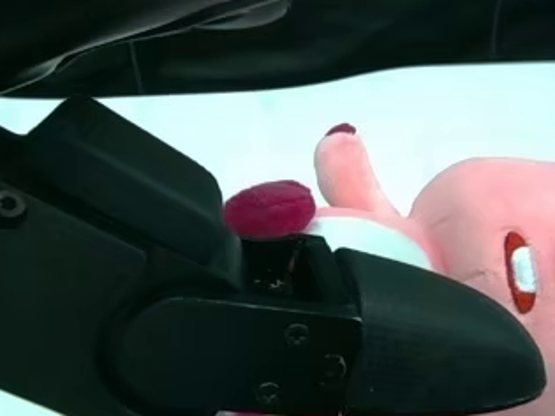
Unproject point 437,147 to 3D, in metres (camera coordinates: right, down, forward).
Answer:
(0.115, -0.044, 0.493)

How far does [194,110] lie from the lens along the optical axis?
526 millimetres

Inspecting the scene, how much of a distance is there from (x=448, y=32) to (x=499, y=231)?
0.681 m

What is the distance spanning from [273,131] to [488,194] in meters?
0.268

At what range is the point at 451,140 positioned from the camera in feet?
1.645

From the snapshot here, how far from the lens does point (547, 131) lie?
0.517m

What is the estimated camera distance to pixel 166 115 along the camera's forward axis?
0.515 metres

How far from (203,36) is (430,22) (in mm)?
284

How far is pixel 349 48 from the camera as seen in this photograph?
0.860m

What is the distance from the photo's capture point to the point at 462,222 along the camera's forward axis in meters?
0.249

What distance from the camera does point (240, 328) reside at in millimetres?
101

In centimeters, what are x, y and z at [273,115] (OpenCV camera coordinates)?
(-0.2, -7.0, 52.3)

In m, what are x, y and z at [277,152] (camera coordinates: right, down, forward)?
(0.001, -0.038, 0.480)

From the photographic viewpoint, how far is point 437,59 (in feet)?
2.890

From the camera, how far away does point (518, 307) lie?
22.8 centimetres

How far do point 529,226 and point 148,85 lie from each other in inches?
26.70
